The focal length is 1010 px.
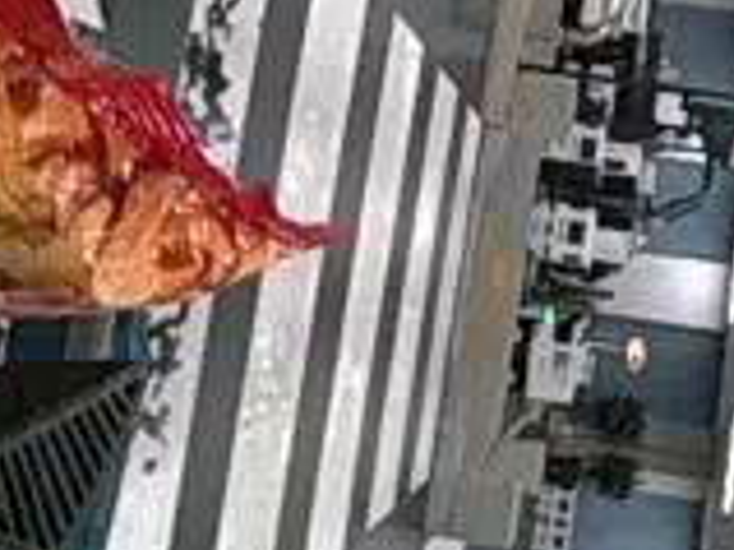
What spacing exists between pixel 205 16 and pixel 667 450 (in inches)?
549.13

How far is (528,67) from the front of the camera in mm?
6439

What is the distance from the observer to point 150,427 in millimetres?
2497

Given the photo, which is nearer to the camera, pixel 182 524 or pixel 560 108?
pixel 182 524

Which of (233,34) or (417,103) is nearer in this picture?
(233,34)

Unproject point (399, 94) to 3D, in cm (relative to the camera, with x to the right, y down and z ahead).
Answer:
(14.3, -76.3, 419.1)

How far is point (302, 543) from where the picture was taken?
12.659 feet

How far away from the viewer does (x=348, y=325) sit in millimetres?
4031

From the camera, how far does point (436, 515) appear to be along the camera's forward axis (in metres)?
6.505

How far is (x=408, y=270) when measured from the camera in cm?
490.0

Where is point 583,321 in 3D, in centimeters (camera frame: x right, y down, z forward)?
(211.5, 44.3, 962.6)

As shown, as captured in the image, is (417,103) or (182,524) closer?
(182,524)

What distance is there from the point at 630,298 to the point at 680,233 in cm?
128.7

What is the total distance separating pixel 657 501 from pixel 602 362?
2226 mm

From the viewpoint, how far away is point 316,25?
3093mm

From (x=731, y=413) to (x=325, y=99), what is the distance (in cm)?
1101.4

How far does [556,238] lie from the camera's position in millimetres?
9069
